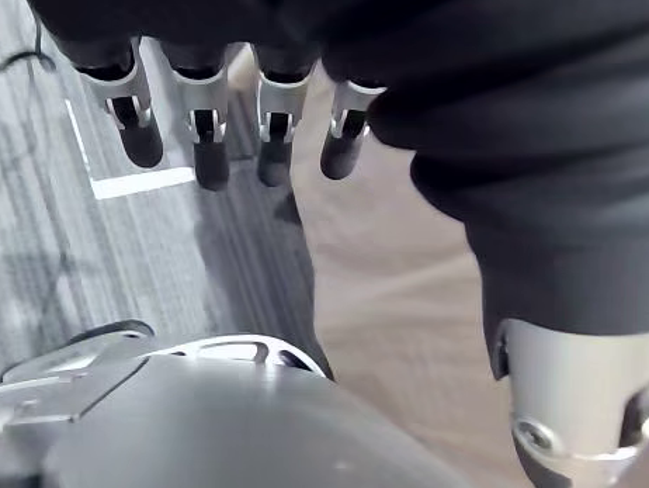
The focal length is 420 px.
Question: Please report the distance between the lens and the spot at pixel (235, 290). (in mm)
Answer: Somewhere near 637 millimetres.

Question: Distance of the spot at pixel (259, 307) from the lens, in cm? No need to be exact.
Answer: 65 centimetres or so.

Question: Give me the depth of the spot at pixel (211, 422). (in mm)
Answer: Looks like 121 millimetres.

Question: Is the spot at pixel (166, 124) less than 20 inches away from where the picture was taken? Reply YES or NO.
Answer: NO.

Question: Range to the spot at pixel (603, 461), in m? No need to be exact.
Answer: 0.09 metres from the camera.

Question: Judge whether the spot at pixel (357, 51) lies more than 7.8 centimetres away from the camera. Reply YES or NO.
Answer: NO.

